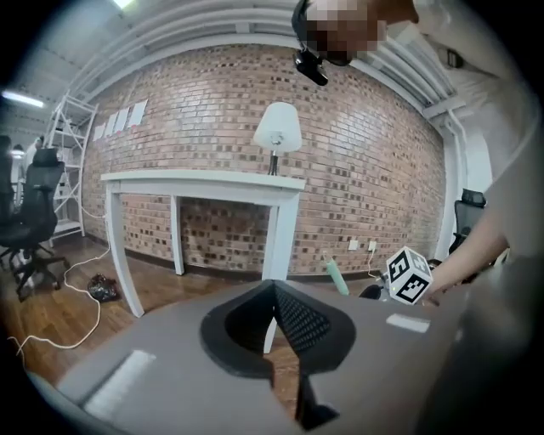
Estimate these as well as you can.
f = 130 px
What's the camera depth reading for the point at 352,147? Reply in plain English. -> The picture puts the point at 352,147 at a depth of 0.909 metres.
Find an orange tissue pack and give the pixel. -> I can't spot any orange tissue pack.
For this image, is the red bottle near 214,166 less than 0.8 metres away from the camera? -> No red bottle in view, so I can't say.
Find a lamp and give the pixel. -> 277,131
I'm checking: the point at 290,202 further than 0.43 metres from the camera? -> no
